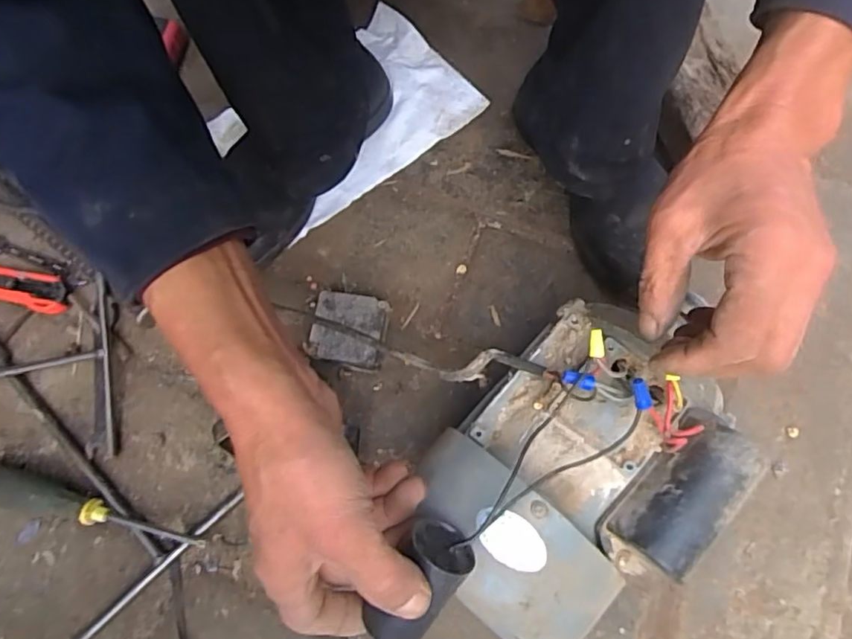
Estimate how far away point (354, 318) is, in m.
0.494
